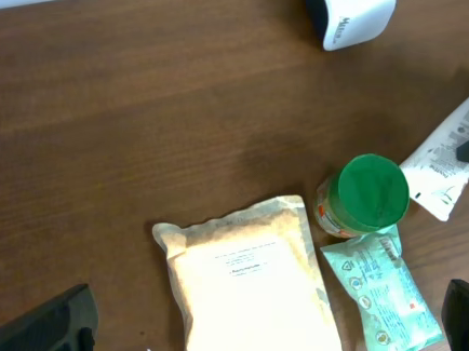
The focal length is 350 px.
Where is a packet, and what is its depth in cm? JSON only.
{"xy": [245, 275], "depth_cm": 32.5}
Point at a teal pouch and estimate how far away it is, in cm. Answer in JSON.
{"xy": [402, 328], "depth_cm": 32.1}
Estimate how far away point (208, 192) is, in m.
0.363
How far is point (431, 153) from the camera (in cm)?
38.6
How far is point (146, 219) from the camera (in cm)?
34.6
